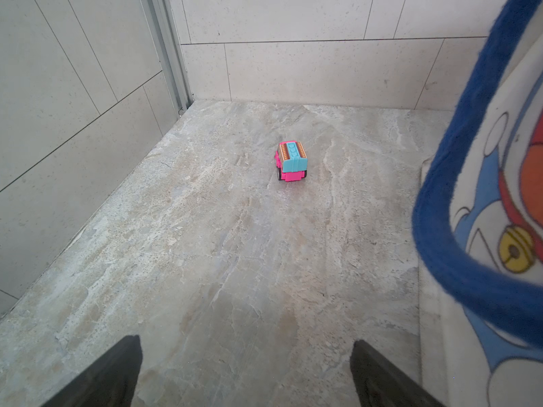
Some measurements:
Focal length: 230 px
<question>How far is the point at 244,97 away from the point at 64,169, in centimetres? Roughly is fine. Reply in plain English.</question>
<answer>The distance is about 29 centimeters.</answer>
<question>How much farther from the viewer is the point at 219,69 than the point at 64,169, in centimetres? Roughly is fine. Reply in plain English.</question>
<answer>The point at 219,69 sits 14 centimeters further back.</answer>
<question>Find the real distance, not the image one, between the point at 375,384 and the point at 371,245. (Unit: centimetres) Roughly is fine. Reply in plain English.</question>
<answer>Around 14 centimeters.</answer>
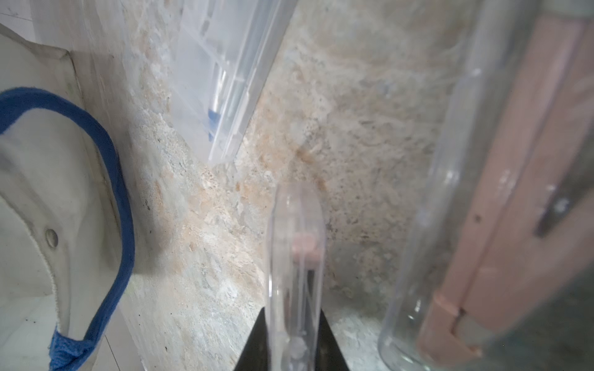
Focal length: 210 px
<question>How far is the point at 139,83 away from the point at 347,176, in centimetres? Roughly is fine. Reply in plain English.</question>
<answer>The distance is about 19 centimeters.</answer>
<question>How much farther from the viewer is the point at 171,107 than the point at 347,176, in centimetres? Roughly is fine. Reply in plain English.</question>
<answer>The point at 171,107 sits 7 centimeters further back.</answer>
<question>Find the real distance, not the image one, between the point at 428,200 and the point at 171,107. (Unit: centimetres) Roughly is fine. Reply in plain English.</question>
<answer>Around 16 centimeters.</answer>
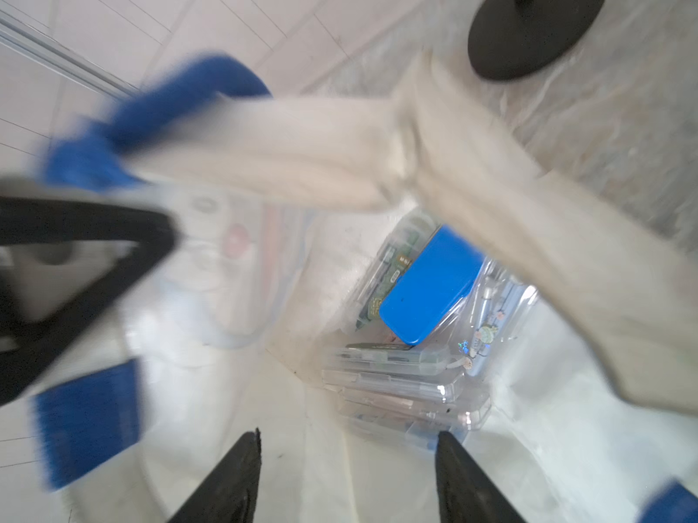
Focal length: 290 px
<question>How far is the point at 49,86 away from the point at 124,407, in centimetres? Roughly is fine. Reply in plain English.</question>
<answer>The distance is about 72 centimeters.</answer>
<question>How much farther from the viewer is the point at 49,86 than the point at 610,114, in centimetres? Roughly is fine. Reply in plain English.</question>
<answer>The point at 49,86 sits 30 centimeters further back.</answer>
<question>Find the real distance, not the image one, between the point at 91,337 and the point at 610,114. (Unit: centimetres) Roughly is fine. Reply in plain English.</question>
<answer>Around 38 centimeters.</answer>
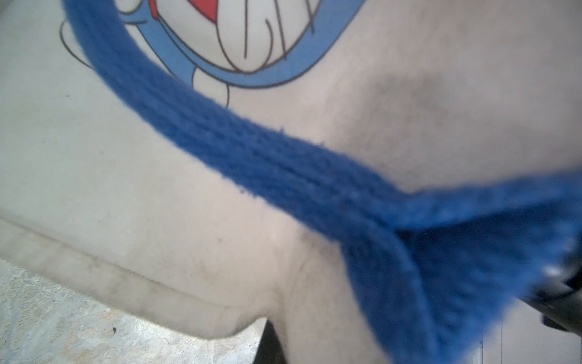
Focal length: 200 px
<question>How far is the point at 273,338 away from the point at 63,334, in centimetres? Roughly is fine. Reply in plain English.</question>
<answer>The distance is about 26 centimeters.</answer>
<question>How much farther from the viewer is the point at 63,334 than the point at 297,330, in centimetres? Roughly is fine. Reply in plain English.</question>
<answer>The point at 63,334 sits 13 centimeters further back.</answer>
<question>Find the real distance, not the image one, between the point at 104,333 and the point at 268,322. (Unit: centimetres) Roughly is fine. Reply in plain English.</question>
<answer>Around 24 centimeters.</answer>
